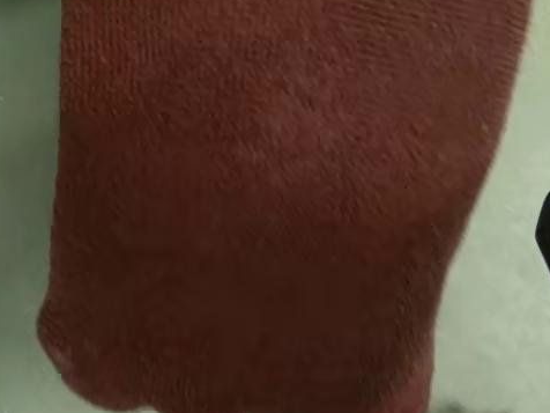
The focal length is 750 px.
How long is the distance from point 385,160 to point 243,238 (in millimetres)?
28

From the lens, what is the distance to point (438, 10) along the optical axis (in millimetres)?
130

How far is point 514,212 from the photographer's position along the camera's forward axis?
183 millimetres

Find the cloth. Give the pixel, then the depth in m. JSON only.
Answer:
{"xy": [279, 109], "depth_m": 0.123}

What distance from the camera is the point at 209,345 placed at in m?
0.131

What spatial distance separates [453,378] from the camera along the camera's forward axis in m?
0.187

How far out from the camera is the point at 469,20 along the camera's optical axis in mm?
133

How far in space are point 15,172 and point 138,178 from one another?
0.062 metres

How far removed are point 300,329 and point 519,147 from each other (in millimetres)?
80

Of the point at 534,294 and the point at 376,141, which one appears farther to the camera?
the point at 534,294

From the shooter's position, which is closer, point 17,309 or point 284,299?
point 284,299

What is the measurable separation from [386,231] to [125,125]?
48 millimetres

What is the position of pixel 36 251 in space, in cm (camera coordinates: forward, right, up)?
(17.7, -5.8, -1.1)

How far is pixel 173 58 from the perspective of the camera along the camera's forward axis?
4.85 inches

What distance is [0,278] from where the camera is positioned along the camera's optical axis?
17.7cm

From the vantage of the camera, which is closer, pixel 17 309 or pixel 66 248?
pixel 66 248

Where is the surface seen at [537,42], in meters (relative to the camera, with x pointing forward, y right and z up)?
(0.177, 0.059, 0.037)

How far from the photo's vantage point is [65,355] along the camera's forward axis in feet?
0.444
